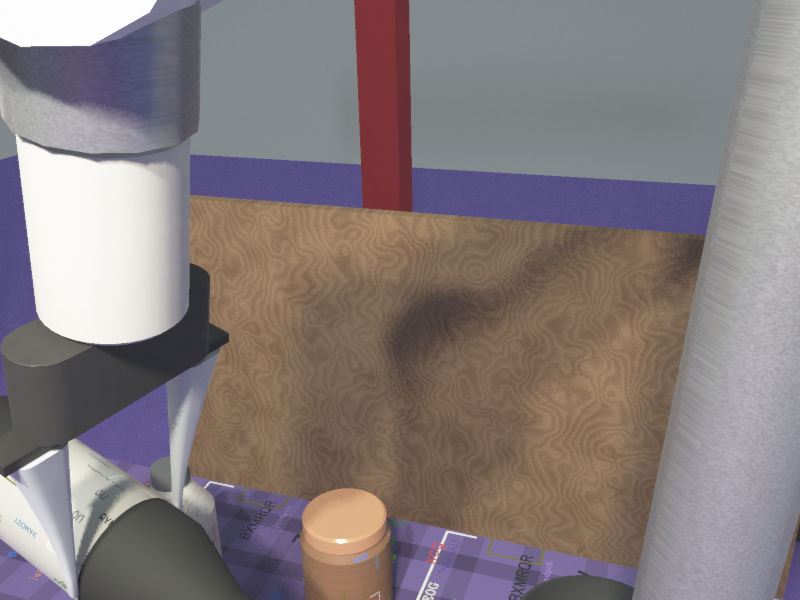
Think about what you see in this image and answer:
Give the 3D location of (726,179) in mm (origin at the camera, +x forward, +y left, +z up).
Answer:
(309, -130, 48)

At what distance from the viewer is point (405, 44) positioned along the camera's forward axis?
10.203 feet

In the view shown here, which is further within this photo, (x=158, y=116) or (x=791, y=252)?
(x=791, y=252)

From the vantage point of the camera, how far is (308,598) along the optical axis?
0.62m

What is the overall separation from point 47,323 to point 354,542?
1.173ft

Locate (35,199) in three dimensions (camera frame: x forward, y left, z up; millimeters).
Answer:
(258, 121, 33)

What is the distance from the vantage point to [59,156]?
24.5cm

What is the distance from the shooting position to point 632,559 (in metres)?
1.10

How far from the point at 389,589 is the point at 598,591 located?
0.17 meters

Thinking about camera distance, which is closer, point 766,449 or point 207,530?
point 766,449

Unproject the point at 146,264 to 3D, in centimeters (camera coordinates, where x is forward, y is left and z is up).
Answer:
(27.3, 8.9, 1.2)

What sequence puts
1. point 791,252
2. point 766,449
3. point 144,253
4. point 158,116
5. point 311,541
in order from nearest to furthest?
point 158,116 < point 144,253 < point 791,252 < point 766,449 < point 311,541

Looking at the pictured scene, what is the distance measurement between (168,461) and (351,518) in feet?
0.50

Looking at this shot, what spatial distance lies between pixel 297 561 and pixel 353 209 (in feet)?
1.65

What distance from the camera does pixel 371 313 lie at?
1092 mm

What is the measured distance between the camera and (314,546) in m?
0.59

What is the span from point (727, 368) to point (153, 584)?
26.7cm

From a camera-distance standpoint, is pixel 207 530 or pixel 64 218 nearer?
pixel 64 218

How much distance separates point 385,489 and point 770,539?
90.2 cm

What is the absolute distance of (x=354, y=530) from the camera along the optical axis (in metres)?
0.59

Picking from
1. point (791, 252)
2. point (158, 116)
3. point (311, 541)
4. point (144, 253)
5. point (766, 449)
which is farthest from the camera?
point (311, 541)

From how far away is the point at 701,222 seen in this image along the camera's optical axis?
3996mm

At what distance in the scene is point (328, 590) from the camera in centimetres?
59.9
